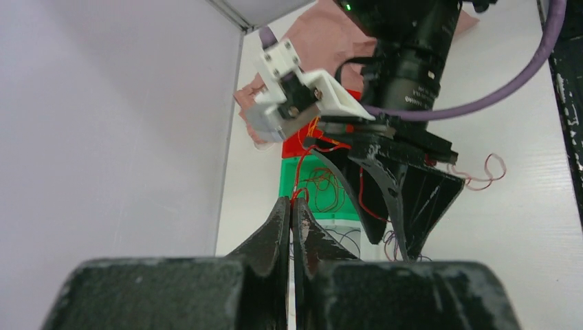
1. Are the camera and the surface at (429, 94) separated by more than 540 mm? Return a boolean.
false
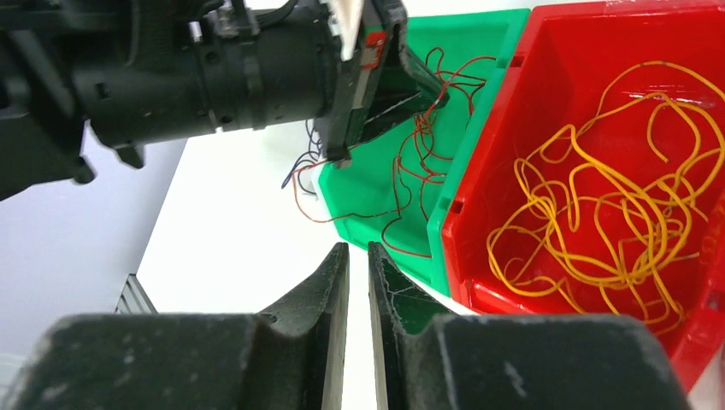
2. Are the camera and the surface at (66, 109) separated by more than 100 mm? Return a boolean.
true
